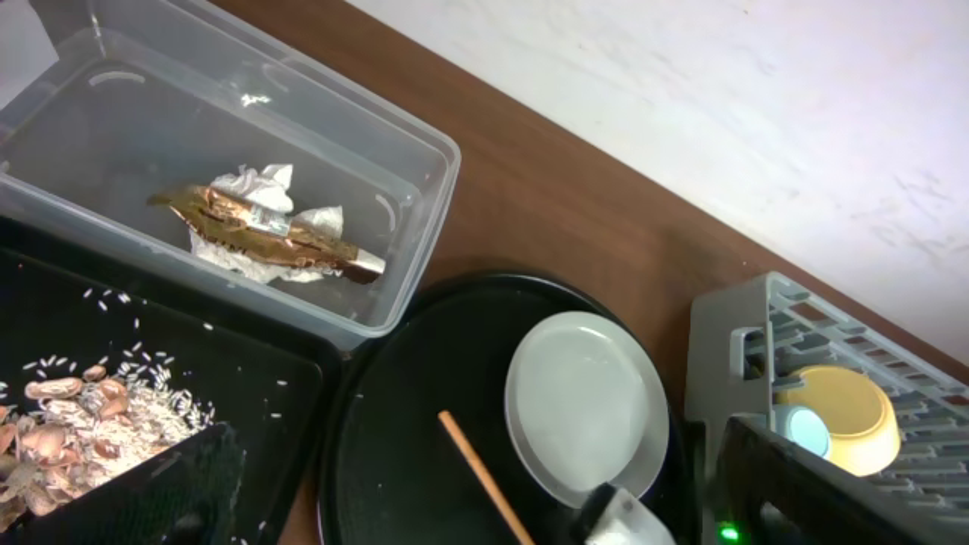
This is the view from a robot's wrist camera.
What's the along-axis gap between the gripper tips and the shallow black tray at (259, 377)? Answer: Counting only the direction the gripper points, the shallow black tray at (259, 377) is ahead of the jaw tips by 9.1 in.
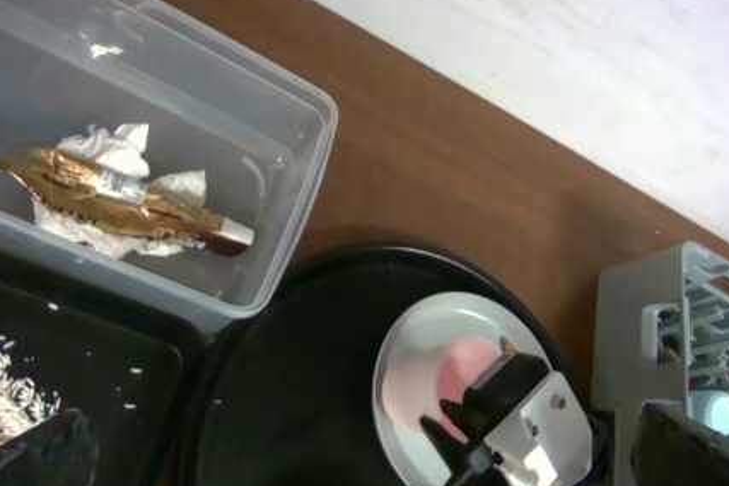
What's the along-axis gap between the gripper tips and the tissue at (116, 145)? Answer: Counting only the direction the gripper points, the tissue at (116, 145) is ahead of the jaw tips by 11.9 in.
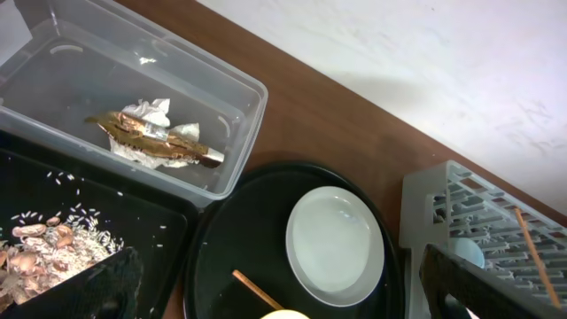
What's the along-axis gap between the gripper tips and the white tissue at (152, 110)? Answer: Counting only the direction the gripper points, the white tissue at (152, 110) is ahead of the jaw tips by 11.9 in.
